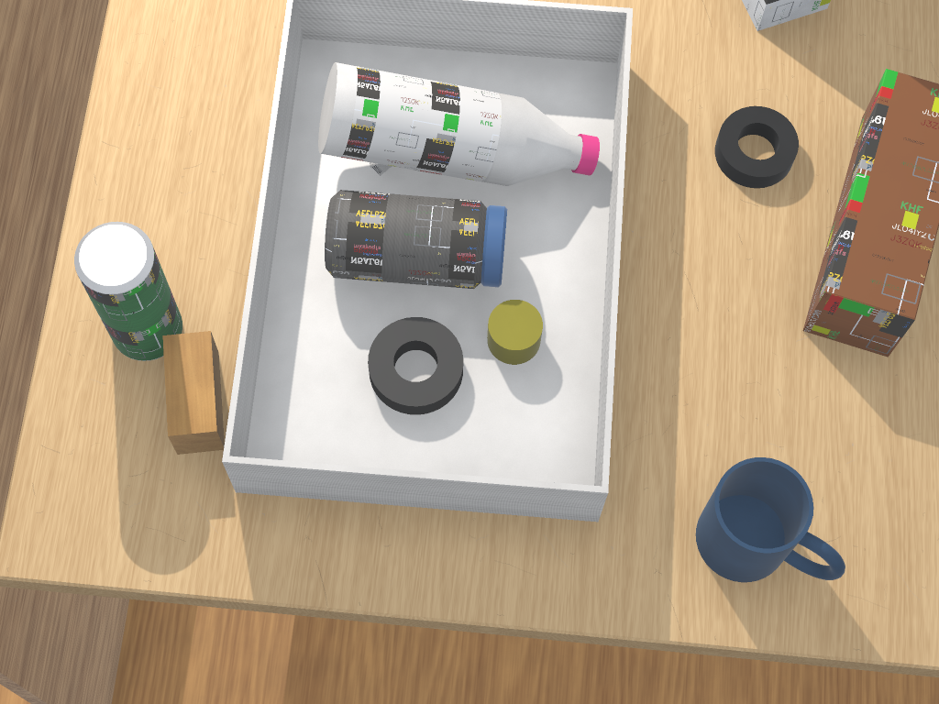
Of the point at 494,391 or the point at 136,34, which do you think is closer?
the point at 494,391

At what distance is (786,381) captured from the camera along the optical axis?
1.188 meters

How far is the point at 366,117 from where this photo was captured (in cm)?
115.6

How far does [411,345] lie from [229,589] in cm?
21.9

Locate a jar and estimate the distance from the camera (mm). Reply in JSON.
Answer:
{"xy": [414, 239], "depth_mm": 1153}

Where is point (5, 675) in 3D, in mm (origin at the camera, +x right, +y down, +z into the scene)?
(-432, 301, 1498)

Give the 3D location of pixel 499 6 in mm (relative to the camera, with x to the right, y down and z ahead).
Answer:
(23, -261, 1218)

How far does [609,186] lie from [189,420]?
369 mm

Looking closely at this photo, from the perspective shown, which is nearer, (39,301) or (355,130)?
(355,130)

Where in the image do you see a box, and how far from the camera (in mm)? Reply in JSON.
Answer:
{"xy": [882, 221], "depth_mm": 1153}

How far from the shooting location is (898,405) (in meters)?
1.183

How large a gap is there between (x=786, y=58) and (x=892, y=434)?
321mm

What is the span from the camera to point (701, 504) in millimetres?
1154

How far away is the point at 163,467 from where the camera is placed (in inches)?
45.59

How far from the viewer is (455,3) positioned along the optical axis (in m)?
1.218

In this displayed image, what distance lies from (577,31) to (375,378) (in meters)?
0.316

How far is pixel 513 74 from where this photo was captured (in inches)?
50.16

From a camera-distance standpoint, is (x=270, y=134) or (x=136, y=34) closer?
(x=270, y=134)

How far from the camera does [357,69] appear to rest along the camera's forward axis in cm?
117.0
